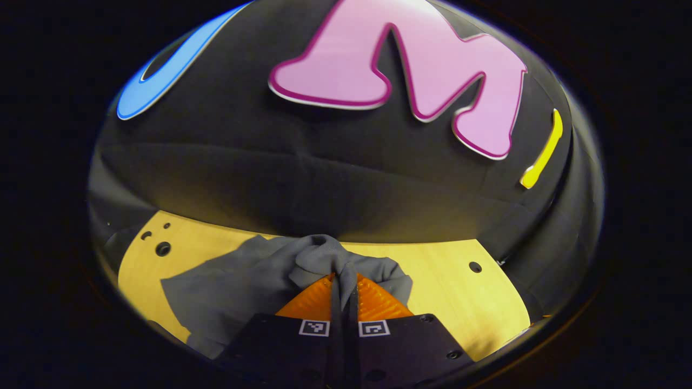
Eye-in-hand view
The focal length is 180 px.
Query: From the camera, how far is the point at 393,128?
Result: roughly 6.8 in
Query: So how far is the point at 307,218 from the point at 371,143?
Result: roughly 7.2 in
Query: What's the distance between the point at 279,147 and the point at 383,163?
Result: roughly 5.0 in
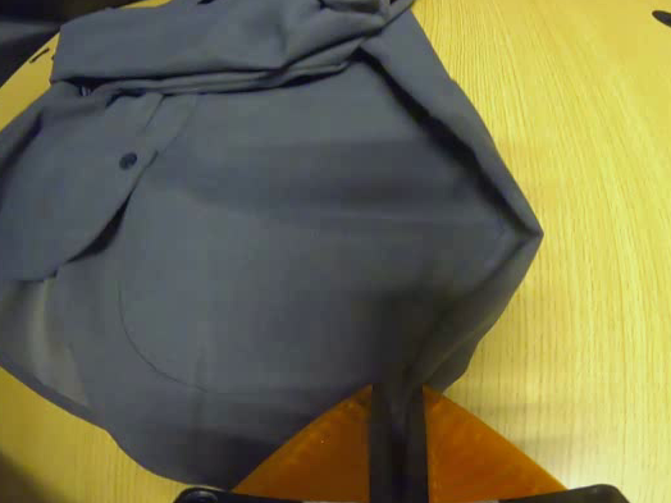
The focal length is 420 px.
Query: From the camera, how far is the point at 331,396?
Result: roughly 6.4 in
Query: So how far is the point at 479,484 from the point at 418,429?
Result: roughly 1.3 in
Query: What's the distance between the point at 331,396 and the point at 324,408?
Result: roughly 0.3 in
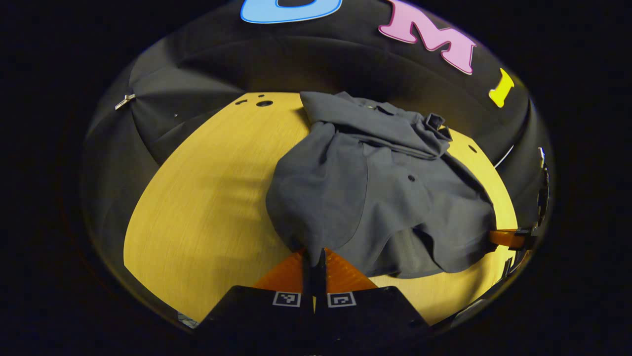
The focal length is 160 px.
Query: From the camera, how far is the point at 249,194?
Result: roughly 8.5 in
Query: So how far is the wooden table at 207,198 from the dark grey button shirt at 375,193?
Result: roughly 10.0 in
Query: What's the distance between the point at 249,194 and the point at 326,170?
Result: roughly 4.7 in
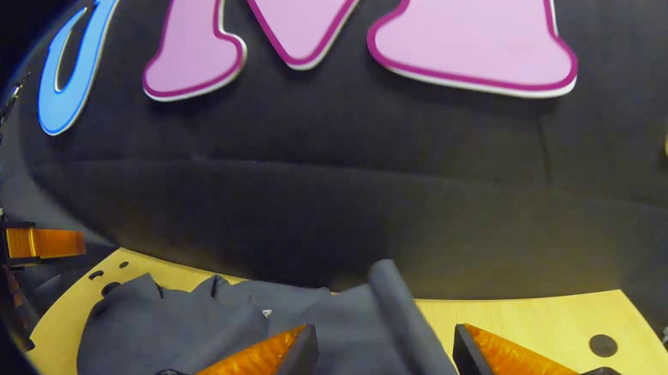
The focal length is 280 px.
Query: From the camera, how far is the pale wooden counter at 563,327?
Result: roughly 9.1 in
Query: So how far is the point at 437,211 from the pale wooden counter at 563,327?
Result: roughly 11.5 in
Query: What's the distance between the point at 492,225 and the point at 544,231?
Result: roughly 2.6 in
